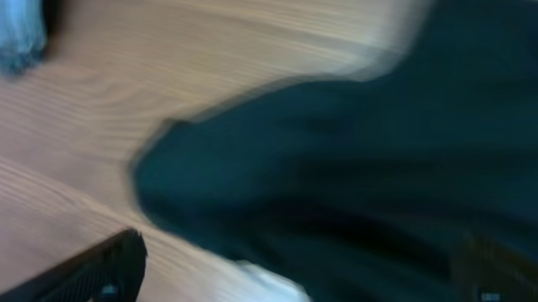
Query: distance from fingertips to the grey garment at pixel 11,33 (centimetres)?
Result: Around 35.6 centimetres.
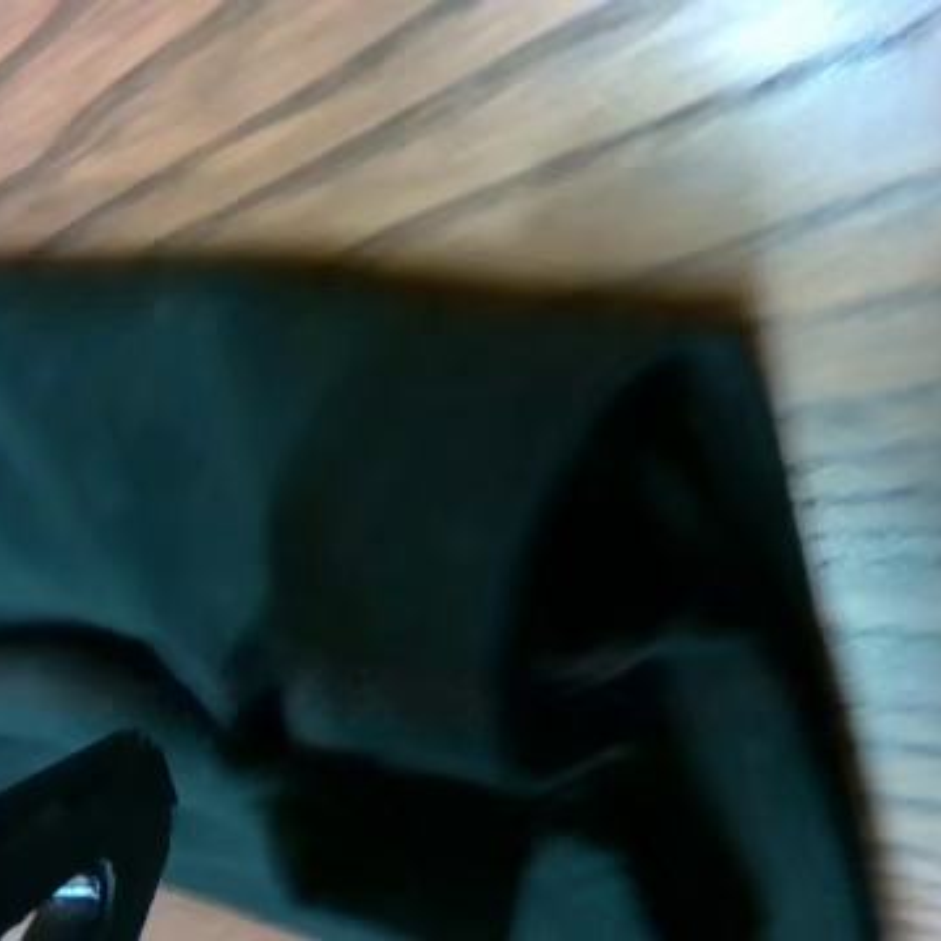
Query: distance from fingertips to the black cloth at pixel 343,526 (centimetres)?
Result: Around 4.8 centimetres.
